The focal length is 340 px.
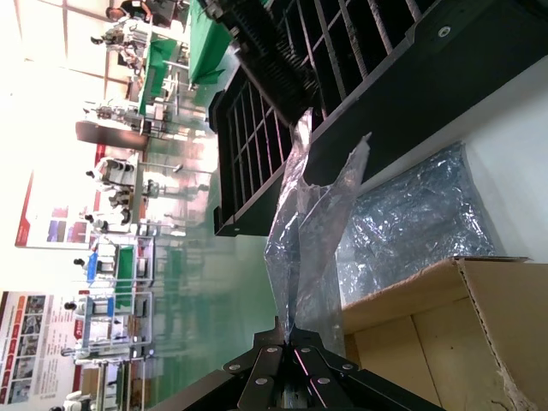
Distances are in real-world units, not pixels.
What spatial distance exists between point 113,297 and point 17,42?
17.622ft

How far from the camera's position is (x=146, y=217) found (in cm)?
765.0

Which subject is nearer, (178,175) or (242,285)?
(242,285)

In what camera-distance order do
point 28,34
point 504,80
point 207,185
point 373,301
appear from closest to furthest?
point 373,301 < point 504,80 < point 207,185 < point 28,34

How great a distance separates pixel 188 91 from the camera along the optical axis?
562.9 cm

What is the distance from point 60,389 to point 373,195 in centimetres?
772.1

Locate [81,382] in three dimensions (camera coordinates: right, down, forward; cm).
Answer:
(-327.1, 307.3, 572.2)

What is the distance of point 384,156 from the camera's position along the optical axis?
466 millimetres

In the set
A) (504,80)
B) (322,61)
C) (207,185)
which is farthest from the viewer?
(207,185)

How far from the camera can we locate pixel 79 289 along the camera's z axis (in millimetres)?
6575

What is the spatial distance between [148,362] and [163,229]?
2341 mm

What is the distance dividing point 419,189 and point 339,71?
193 mm

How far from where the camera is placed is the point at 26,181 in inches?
272.36

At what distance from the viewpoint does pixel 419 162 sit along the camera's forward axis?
1.486 ft

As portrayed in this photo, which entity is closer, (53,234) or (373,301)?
(373,301)

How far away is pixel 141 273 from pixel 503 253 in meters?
6.891

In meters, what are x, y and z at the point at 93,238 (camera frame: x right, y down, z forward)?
(-3.747, 0.728, 7.033)

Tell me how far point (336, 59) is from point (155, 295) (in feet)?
21.415

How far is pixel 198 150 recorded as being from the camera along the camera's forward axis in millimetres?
4779

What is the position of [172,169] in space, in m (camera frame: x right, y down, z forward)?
(-1.783, -0.625, 6.043)

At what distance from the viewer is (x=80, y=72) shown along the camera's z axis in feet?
24.896

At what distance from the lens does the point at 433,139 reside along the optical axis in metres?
0.437

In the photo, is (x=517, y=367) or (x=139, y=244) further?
(x=139, y=244)
